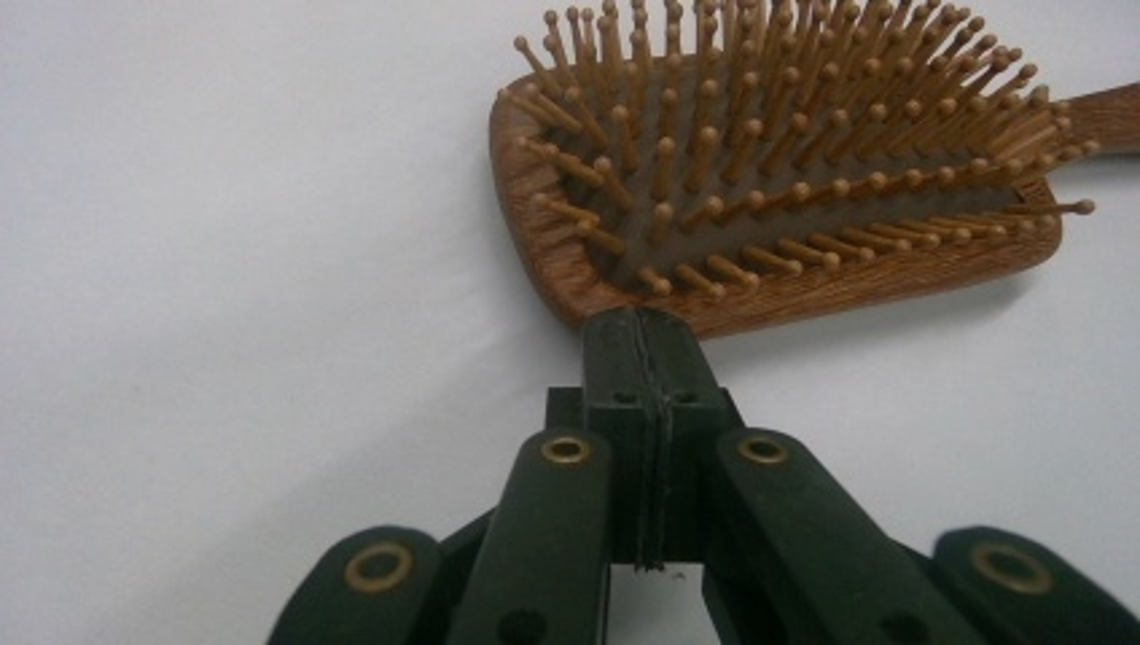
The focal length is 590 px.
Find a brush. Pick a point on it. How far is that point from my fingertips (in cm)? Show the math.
Where the fingertips would meet: at (620, 361), depth: about 11.4 cm
Brush: at (770, 167), depth: about 11.2 cm
Ahead = object depth - fingertip depth = 11.2 - 11.4 = -0.2 cm
Right of the fingertips: about 2.9 cm
Down from the fingertips: about -3.7 cm
Straight-line distance = sqrt(ahead^2 + right^2 + down^2) = sqrt((-0.2)^2 + 2.9^2 + (-3.7)^2) = 4.7 cm
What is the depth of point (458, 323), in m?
0.12
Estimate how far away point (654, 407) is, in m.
0.07
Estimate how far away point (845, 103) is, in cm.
12.1
